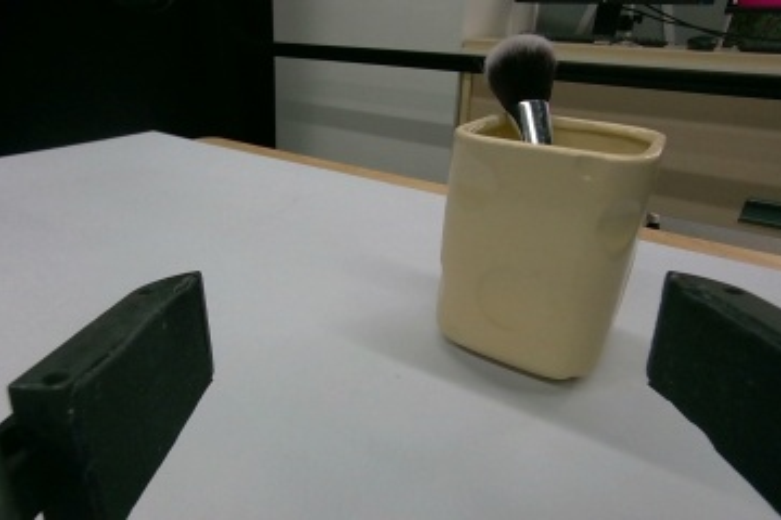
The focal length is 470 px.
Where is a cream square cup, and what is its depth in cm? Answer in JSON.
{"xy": [545, 202], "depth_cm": 18.3}
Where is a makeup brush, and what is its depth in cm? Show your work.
Location: (521, 61)
Edge pixels: (520, 35), (520, 128)
Span in pixels = 128 - 35 = 93 px
Actual span ~ 4.6 cm
Distance = focal length * actual span / span in pixels = 470 * 4.6 / 93 = 23.2 cm
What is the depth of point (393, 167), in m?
1.699
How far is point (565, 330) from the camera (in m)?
0.199
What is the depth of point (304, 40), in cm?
168.8
